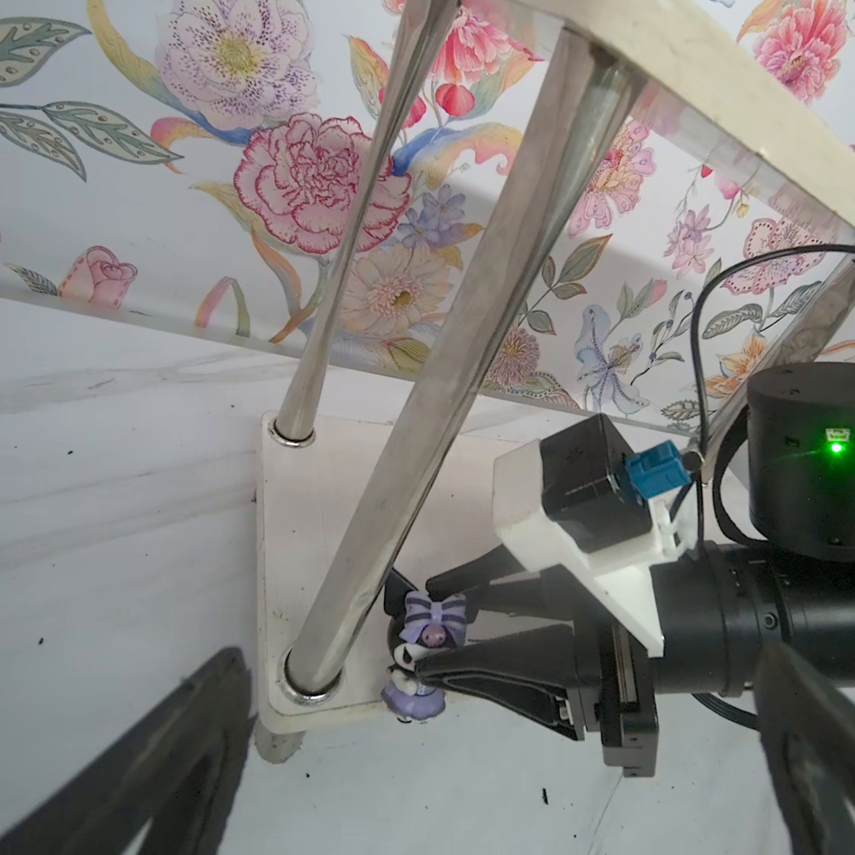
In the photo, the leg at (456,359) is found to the left of the gripper.
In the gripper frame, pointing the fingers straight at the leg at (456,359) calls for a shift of 1.3cm to the left and 2.2cm up.
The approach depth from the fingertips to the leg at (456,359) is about 8.5cm.
